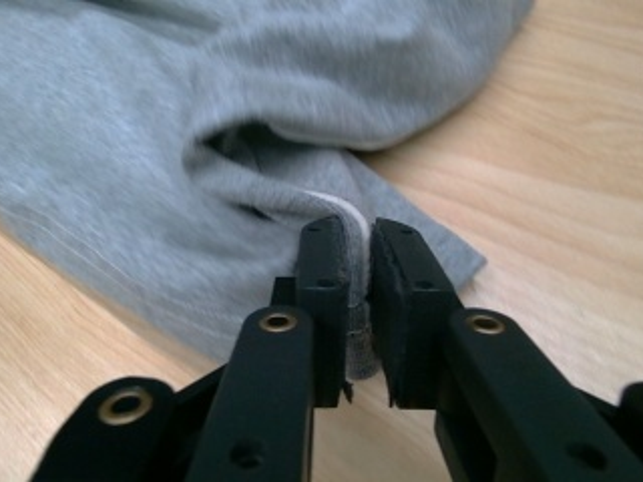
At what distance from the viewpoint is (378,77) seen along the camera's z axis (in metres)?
0.154

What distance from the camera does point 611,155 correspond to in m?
0.166

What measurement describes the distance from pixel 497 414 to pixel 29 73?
0.767 ft

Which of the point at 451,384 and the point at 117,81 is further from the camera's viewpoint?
the point at 117,81

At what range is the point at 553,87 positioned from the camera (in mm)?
185

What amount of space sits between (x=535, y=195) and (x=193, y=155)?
0.398 feet

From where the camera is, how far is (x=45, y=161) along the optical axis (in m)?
0.168

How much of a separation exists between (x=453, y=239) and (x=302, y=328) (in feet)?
0.273

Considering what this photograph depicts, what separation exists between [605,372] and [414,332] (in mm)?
86

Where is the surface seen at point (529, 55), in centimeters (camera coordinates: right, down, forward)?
(9.4, -8.4, 19.6)

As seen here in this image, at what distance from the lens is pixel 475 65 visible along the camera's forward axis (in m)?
0.176

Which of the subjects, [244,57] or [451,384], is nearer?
[451,384]

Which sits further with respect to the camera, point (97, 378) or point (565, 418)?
point (97, 378)

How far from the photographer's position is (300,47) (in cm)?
15.5

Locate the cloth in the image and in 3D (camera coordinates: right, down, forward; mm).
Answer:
[145,121], at (-70, -47, 172)

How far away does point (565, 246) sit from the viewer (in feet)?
0.487

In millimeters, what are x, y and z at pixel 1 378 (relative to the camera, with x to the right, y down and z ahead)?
(-101, 43, 136)

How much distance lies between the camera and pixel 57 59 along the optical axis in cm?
20.1
